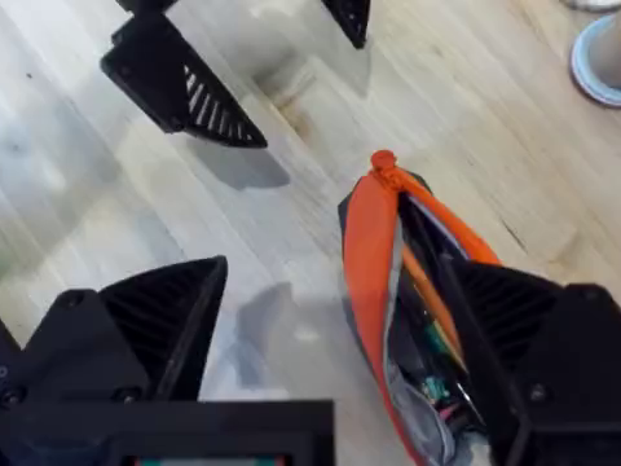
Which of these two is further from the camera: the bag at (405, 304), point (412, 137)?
point (412, 137)
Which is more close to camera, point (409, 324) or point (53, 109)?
point (409, 324)
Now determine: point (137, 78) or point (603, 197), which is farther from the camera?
point (603, 197)
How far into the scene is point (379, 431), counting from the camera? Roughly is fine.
0.38 meters
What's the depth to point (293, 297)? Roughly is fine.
0.39 meters
